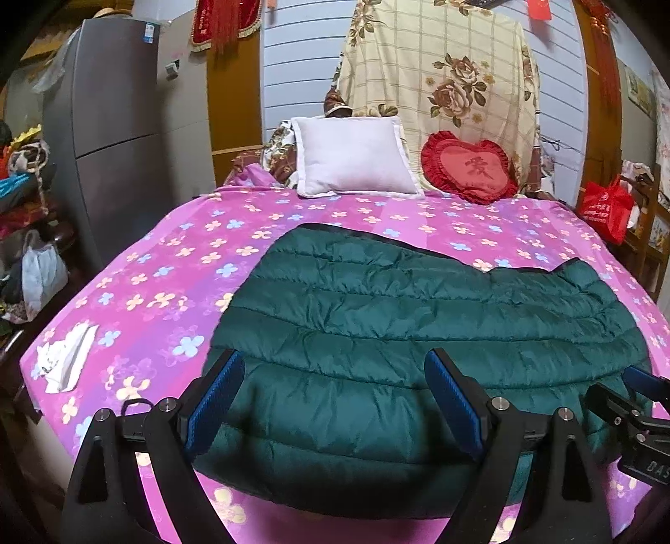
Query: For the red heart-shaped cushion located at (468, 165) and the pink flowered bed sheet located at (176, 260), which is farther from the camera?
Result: the red heart-shaped cushion
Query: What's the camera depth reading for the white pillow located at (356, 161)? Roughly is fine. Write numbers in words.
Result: seven hundred sixty-nine millimetres
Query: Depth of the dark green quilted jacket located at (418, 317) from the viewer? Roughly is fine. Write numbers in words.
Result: one hundred seventy-seven millimetres
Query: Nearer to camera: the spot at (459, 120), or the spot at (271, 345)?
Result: the spot at (271, 345)
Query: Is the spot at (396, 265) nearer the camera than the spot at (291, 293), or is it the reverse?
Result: the spot at (291, 293)
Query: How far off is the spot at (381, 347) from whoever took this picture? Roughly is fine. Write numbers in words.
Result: one hundred sixty-three millimetres
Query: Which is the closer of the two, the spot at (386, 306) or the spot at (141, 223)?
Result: the spot at (386, 306)
